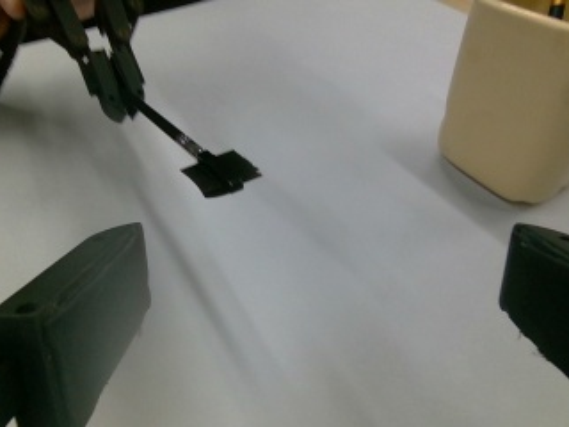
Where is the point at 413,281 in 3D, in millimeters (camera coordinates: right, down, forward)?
(72, 38, 214)

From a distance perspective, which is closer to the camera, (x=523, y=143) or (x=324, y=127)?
(x=523, y=143)

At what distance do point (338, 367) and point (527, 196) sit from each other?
0.153 meters

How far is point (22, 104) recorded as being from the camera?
380mm

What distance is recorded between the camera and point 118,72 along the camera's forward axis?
0.748 feet

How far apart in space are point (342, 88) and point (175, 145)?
0.518 feet

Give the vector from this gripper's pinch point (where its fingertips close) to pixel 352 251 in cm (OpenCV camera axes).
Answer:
(3.1, 1.5, 11.8)

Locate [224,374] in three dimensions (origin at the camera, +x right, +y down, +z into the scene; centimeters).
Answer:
(-2.9, 7.9, 18.9)

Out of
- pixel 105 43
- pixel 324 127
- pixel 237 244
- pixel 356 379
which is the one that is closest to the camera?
pixel 356 379

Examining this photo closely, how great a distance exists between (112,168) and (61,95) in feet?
0.480

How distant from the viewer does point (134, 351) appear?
0.201m

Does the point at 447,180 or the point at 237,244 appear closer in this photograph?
the point at 237,244

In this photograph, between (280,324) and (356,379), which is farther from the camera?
(280,324)

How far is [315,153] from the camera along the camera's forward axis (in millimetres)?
293

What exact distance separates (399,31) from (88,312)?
443 millimetres

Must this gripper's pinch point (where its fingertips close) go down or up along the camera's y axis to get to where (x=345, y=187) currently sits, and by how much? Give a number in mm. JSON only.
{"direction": "up", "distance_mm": 26}

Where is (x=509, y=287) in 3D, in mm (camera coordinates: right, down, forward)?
(52, 17, 88)

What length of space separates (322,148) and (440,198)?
0.094m

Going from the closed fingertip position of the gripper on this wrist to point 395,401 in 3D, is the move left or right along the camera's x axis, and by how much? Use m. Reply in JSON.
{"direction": "right", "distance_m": 0.040}

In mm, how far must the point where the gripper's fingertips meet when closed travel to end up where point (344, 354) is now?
101

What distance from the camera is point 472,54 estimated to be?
21.2 centimetres

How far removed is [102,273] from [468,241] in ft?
0.699

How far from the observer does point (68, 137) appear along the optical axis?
0.334 meters

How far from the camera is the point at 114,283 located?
75mm

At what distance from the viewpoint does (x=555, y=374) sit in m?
0.175

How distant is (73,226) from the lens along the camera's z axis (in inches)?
10.38

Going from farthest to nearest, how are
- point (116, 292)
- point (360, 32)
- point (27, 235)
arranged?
1. point (360, 32)
2. point (27, 235)
3. point (116, 292)
